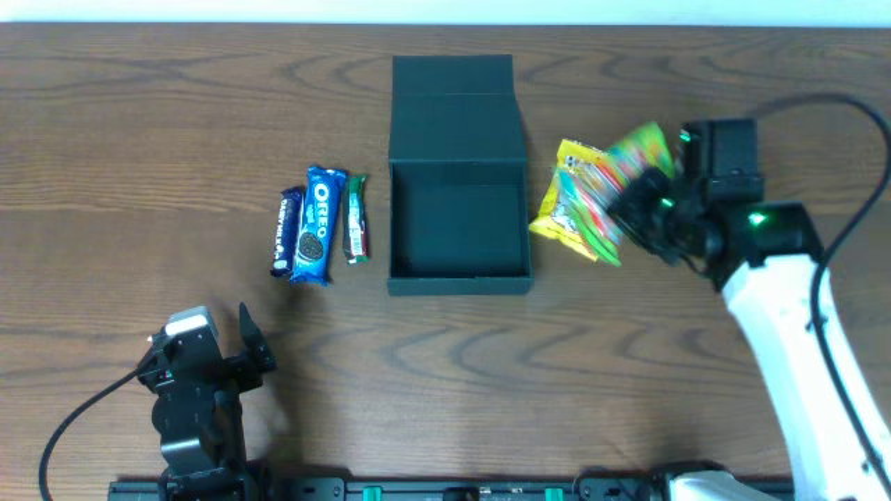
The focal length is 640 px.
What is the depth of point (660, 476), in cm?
70.2
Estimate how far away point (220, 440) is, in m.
0.605
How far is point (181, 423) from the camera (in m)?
0.571
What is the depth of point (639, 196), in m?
0.673
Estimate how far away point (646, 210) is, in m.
0.671
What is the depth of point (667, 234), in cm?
63.7
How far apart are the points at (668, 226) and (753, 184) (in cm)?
9.3
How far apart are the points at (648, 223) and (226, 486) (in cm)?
50.3
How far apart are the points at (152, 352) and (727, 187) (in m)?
0.617
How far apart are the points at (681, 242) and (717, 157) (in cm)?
10.0
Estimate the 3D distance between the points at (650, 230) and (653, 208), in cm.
2.3
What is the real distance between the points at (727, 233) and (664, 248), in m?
0.178
